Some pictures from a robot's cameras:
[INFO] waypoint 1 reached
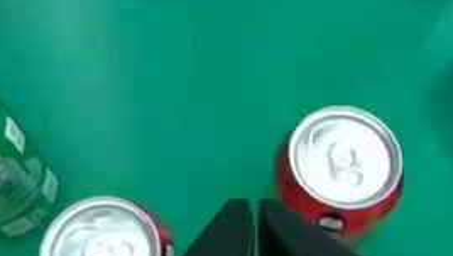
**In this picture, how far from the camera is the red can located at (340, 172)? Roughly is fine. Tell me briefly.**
26 cm from the camera.

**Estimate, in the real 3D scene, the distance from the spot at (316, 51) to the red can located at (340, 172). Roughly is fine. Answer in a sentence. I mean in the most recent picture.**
That's roughly 20 cm.

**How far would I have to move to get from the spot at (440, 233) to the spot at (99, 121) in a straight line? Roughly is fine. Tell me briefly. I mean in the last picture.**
Around 26 cm, point to point.

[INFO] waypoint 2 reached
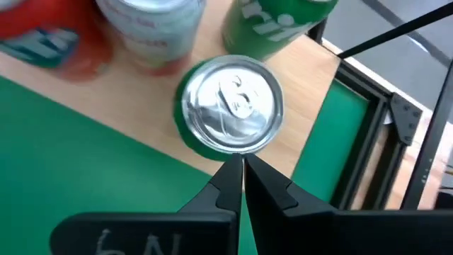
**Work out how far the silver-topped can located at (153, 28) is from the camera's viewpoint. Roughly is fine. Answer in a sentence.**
It's 13 cm away.

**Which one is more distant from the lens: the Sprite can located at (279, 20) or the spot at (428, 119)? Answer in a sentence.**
My answer is the spot at (428, 119).

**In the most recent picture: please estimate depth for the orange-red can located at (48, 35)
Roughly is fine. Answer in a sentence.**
The camera is 13 cm from the orange-red can located at (48, 35).

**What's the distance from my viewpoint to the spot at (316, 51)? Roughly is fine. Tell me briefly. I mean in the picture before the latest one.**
Around 44 cm.

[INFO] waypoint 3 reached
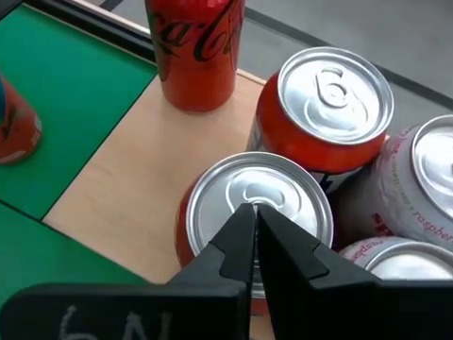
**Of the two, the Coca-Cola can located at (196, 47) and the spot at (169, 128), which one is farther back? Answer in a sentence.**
That's the spot at (169, 128).

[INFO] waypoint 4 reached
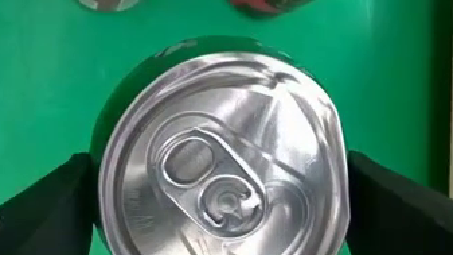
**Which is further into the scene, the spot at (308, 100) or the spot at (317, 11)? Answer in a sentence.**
The more distant is the spot at (317, 11).

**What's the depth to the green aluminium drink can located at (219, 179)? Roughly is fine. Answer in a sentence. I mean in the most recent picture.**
The depth is 9 cm.

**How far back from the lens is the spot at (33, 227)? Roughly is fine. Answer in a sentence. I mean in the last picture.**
It's 7 cm away.

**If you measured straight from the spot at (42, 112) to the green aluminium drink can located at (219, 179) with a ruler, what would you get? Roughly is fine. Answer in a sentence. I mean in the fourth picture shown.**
That's roughly 25 cm.

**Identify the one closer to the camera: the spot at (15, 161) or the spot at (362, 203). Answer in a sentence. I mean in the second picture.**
It looks like the spot at (15, 161) is nearer.

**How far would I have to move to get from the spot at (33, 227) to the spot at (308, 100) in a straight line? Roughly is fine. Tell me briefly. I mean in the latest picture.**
~6 cm

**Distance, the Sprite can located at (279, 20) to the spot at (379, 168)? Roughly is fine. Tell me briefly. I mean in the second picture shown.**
Somewhere around 30 cm.

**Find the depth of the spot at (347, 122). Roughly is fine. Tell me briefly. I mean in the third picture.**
13 cm or so.

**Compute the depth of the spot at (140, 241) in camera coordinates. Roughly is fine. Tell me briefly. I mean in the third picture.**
Depth: 22 cm.

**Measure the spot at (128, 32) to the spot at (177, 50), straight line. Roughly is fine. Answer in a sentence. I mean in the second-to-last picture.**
My estimate is 18 cm.

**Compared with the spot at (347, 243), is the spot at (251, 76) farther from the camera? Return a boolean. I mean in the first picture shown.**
true

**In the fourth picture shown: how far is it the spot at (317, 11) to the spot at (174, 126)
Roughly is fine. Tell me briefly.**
Somewhere around 32 cm.

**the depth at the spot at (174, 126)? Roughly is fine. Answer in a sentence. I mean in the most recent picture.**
It's 9 cm away.

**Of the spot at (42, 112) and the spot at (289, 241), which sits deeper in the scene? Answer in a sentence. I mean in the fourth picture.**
The spot at (42, 112), it's more distant.

